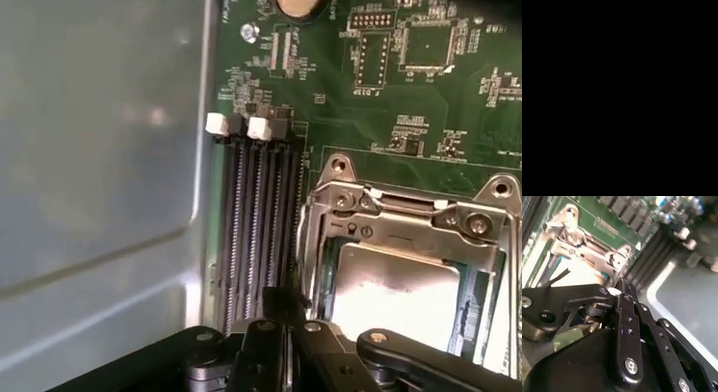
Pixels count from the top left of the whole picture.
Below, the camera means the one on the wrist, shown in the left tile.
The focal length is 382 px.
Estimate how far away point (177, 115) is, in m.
0.162
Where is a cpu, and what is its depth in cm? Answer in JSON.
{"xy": [395, 287], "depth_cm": 13.9}
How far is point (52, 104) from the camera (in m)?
0.113
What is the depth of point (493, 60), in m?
0.122
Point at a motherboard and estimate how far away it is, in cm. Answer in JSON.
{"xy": [444, 140], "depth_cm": 13.2}
